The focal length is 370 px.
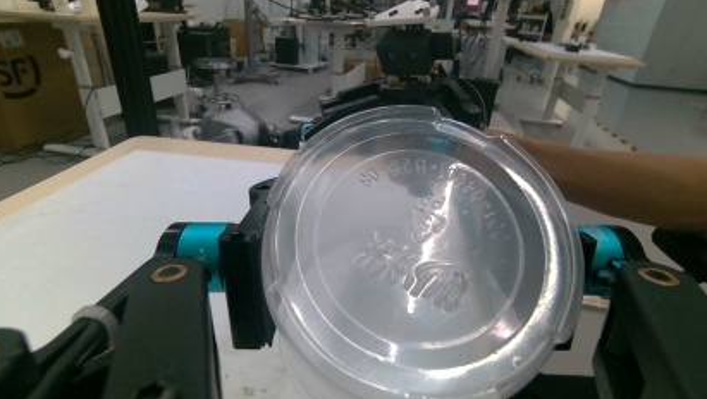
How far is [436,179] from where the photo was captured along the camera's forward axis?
9.0 cm

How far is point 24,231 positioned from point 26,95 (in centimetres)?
221.8

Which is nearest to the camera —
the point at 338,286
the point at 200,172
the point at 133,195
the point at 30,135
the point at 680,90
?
the point at 338,286

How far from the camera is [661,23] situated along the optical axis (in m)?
4.189

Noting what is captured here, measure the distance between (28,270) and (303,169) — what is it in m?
0.385

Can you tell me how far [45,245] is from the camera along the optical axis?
0.376 meters

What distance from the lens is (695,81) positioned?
14.415 ft

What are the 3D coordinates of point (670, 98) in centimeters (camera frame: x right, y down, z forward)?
(390.2, -124.1, 453.9)

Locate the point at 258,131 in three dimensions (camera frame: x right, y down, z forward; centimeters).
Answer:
(-51.7, -37.2, 204.8)

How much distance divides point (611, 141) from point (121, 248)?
10.991ft

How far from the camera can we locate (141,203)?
1.510 ft

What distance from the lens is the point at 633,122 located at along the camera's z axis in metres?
3.396

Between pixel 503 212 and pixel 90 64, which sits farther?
pixel 90 64

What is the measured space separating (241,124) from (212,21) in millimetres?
2485

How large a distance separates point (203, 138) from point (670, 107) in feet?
16.020

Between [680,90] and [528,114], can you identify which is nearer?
[528,114]

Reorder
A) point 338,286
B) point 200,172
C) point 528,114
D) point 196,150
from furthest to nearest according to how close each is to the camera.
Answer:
1. point 528,114
2. point 196,150
3. point 200,172
4. point 338,286

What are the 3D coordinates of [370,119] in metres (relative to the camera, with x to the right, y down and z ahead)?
(0.004, -0.020, 0.095)

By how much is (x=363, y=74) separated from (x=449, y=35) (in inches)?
122.90

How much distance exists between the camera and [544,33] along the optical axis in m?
3.861

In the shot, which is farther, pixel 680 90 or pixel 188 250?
pixel 680 90

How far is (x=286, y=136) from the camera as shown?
6.477ft

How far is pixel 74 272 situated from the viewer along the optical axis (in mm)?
342
